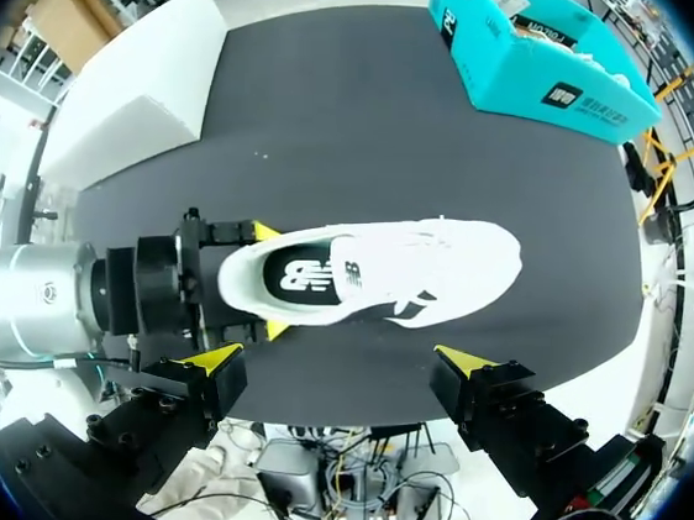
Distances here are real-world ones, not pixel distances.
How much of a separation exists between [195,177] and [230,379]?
1.076 feet

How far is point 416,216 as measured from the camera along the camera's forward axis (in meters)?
0.290

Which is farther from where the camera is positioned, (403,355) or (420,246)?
(403,355)

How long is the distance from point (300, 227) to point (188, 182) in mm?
190

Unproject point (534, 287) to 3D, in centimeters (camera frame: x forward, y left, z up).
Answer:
(27.3, -24.1, -3.5)

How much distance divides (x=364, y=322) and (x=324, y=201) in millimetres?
145

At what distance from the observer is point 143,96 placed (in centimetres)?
18.7

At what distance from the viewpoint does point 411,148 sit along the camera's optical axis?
0.296m

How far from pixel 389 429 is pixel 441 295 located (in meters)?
0.899

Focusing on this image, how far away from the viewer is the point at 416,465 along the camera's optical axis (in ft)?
2.292

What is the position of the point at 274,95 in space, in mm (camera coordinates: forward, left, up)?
(317, 104, 239)

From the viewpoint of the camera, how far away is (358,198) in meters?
0.295

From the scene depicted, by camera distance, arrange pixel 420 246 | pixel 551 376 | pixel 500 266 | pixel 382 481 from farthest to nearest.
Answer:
pixel 382 481 → pixel 551 376 → pixel 500 266 → pixel 420 246

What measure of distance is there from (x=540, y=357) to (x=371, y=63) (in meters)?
0.485

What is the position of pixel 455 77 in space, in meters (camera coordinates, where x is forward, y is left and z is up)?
(0.301, -0.166, 0.276)

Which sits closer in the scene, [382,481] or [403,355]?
[403,355]

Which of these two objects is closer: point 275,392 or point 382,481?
point 275,392

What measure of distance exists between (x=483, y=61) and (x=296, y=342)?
0.419 metres

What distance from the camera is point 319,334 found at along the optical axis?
0.287 meters

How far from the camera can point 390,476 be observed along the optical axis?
729 mm

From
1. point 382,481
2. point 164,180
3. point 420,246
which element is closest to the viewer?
point 420,246

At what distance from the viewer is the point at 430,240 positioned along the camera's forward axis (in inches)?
8.10

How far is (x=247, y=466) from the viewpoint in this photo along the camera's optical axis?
3.301 feet
